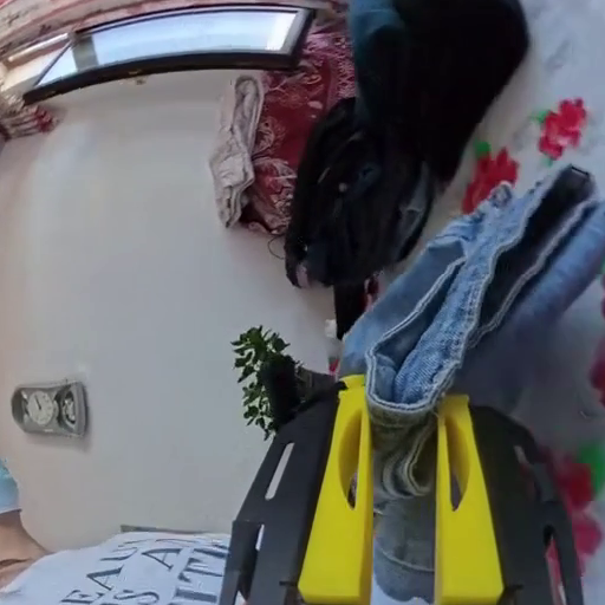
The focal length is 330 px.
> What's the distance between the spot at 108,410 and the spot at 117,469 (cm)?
35.1 cm
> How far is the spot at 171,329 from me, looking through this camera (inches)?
72.5 in
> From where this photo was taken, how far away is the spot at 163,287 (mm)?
1874 mm
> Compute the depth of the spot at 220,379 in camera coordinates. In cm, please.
180.9 cm
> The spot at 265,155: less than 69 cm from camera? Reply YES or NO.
NO
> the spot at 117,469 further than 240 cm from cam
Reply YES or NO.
NO
